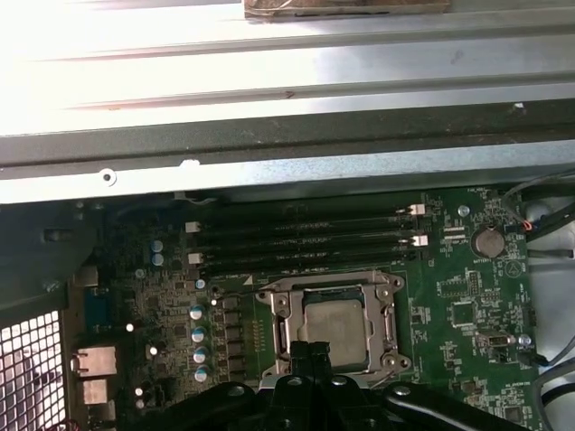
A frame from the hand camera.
Which sits further from the lens, the spot at pixel (187, 396) or the spot at pixel (364, 90)?
The spot at pixel (364, 90).
From where this photo was taken, how far away is the spot at pixel (559, 407)?
Around 10.3 inches.
Camera-to-spot at pixel (389, 264) range?
Around 9.8 inches.
Camera-to-spot at pixel (455, 221) range?
Around 9.9 inches.
Say which is more distant from the camera: the spot at pixel (61, 278) or the spot at pixel (491, 380).
The spot at pixel (491, 380).
